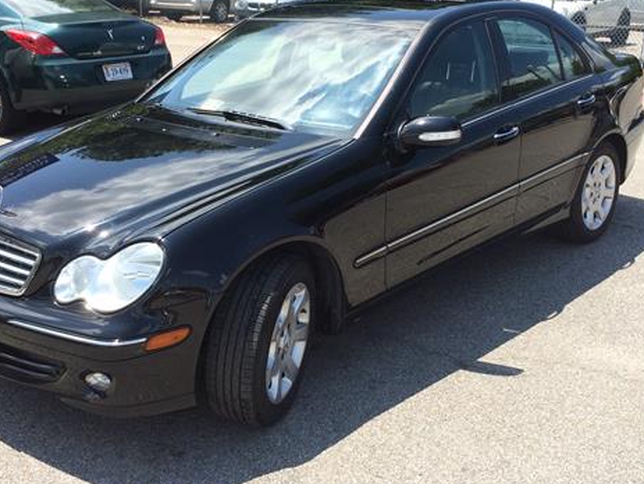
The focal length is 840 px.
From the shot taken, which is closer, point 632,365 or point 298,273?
point 298,273

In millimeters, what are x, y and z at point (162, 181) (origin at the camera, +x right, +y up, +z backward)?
(-622, 236, -3252)

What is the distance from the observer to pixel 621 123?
5309 mm

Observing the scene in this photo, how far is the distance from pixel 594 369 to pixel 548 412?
48 centimetres

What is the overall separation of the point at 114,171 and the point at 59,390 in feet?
3.10

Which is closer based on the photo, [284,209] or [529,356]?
[284,209]

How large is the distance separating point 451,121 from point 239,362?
1398 millimetres

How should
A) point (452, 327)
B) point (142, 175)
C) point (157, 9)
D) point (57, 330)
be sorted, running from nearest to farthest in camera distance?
point (57, 330)
point (142, 175)
point (452, 327)
point (157, 9)

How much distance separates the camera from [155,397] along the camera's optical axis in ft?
9.47

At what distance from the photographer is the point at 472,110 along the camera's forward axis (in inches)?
164

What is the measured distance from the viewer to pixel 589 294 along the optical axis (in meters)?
4.60

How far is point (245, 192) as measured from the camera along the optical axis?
10.2 ft

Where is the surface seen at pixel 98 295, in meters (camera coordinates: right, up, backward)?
(-0.75, -0.18, -2.82)

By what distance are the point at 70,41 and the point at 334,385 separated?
502cm

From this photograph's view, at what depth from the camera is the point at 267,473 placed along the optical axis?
2.98 m

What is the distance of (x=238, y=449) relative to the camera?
123 inches

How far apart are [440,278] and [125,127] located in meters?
1.91

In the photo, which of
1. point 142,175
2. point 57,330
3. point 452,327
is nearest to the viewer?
point 57,330

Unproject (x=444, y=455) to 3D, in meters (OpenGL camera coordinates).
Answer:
(0.44, -0.77, -3.11)

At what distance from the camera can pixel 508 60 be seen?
445 centimetres

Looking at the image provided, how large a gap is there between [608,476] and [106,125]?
269cm

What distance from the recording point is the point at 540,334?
4.10 m

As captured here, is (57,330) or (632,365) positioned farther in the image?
(632,365)
